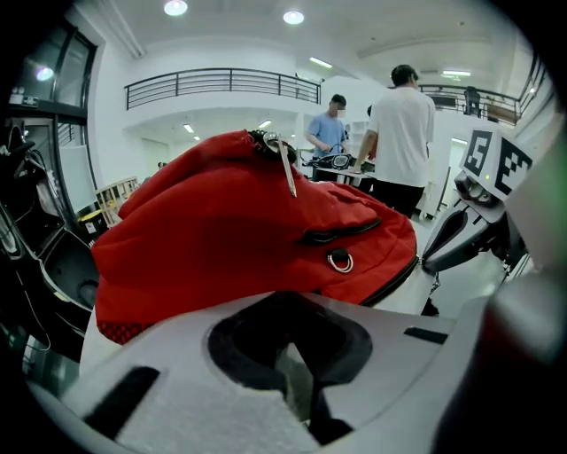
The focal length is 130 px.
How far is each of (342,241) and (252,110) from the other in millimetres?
4876

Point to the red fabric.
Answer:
(222, 238)

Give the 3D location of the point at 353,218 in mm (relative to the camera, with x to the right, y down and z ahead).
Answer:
(83, -9, 151)

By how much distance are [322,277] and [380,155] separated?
0.909m

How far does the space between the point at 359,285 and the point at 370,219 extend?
0.346 feet

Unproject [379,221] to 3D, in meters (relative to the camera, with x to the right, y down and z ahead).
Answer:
(0.167, -0.009, 0.207)

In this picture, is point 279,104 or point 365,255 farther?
point 279,104

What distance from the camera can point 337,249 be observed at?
0.137 meters

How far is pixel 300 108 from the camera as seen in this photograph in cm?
355.7

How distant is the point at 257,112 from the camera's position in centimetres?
345.8

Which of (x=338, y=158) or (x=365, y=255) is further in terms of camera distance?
(x=338, y=158)

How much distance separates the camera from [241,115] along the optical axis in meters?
3.584

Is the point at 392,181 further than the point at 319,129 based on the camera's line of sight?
No

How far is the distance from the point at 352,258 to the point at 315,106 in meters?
5.587

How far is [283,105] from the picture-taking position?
334.9 centimetres

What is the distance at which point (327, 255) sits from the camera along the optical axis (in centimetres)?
13.1

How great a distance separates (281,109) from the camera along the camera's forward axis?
133.36 inches

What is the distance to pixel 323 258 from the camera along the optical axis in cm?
13.4
